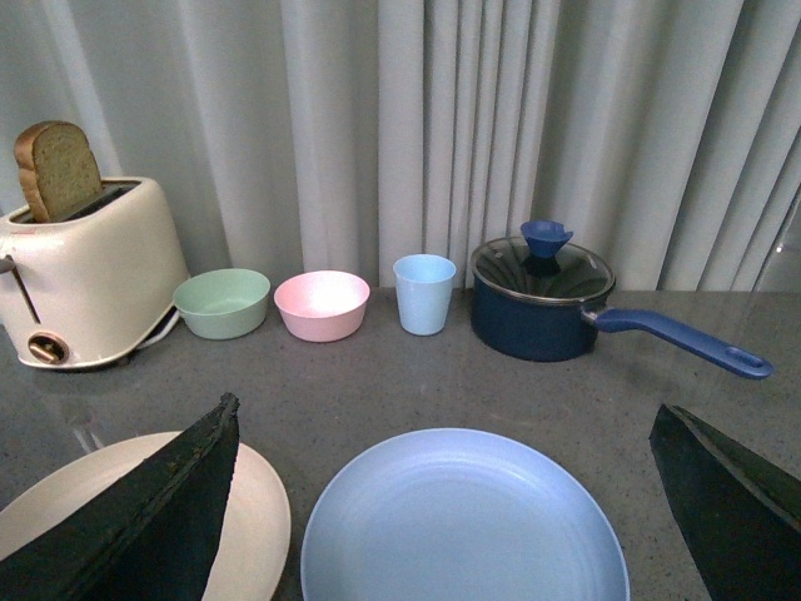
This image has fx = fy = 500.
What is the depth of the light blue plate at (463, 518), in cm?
36.6
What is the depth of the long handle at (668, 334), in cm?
44.9
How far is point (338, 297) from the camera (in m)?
0.667
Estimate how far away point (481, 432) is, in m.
0.434
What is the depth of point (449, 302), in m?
0.625
